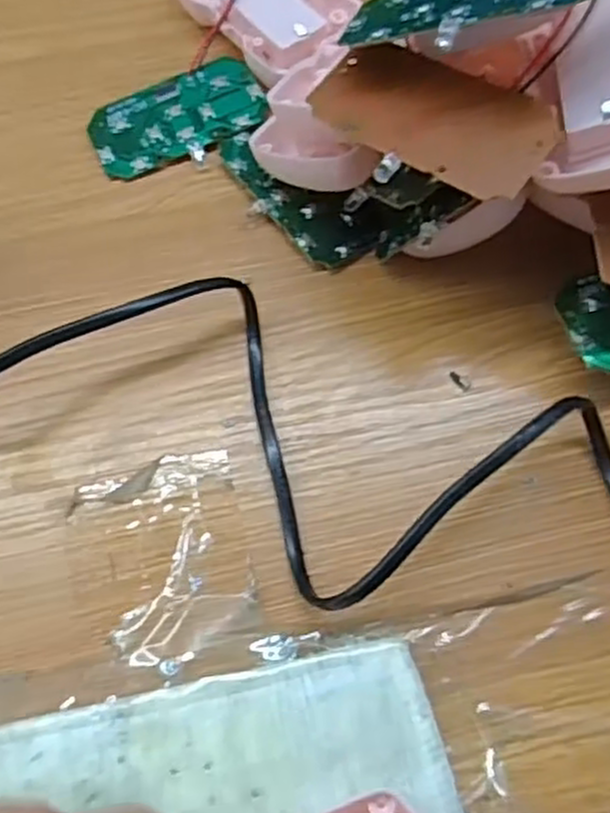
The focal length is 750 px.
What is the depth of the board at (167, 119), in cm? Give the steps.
Edges: (95, 154), (261, 86)
Actual span ≈ 7.5 cm
Span in pixels = √((261 − 95)² + (154 − 86)²) = 179 px
Distance from the camera = focal length × actual span ÷ span in pixels = 750 × 7.5 ÷ 179 = 31.4 cm
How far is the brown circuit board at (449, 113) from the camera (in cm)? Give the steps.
Edges: (333, 70), (541, 165)
Actual span ≈ 7.1 cm
Span in pixels = √((541 − 333)² + (165 − 70)²) = 229 px
Distance from the camera = focal length × actual span ÷ span in pixels = 750 × 7.1 ÷ 229 = 23.3 cm
